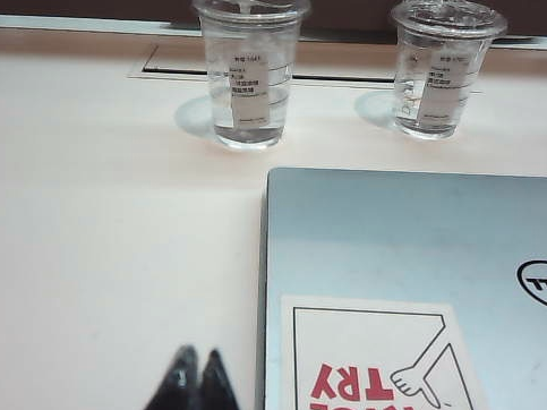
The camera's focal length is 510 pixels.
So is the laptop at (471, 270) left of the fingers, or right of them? right
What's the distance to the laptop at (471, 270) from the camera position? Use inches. 11.8 inches
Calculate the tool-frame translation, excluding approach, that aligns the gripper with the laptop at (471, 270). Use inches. right: 5.3 inches; down: 4.7 inches
